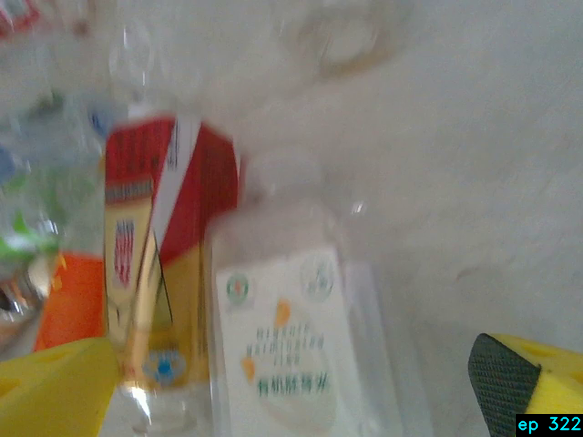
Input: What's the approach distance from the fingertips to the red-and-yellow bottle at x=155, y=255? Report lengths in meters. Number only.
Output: 0.082
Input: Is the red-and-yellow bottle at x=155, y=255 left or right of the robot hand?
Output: left
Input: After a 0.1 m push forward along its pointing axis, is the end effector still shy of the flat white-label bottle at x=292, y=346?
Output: No.
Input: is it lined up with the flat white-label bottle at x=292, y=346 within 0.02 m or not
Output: No.
